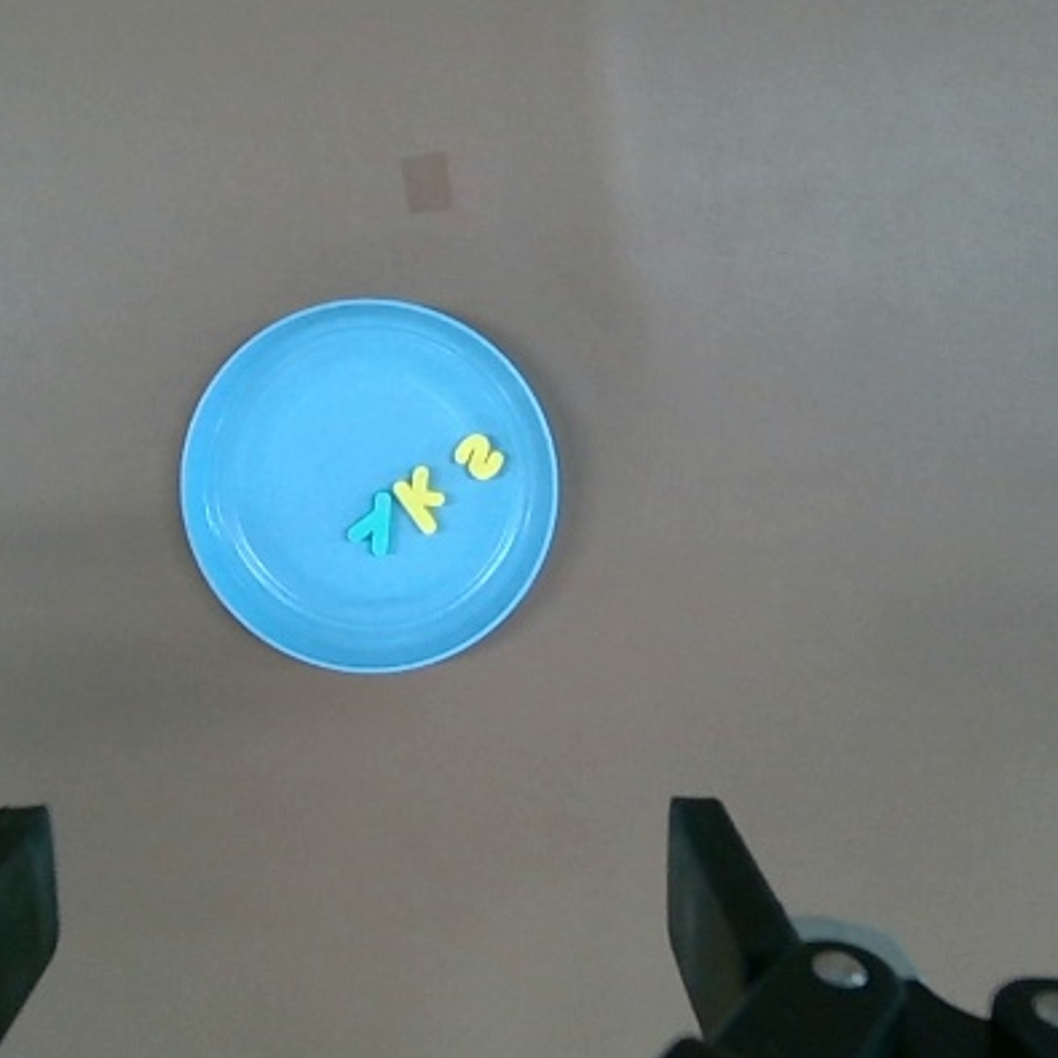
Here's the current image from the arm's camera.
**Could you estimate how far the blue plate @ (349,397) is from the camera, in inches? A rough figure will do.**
Depth: 22 in.

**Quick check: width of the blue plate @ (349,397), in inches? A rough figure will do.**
Approximately 8 in.

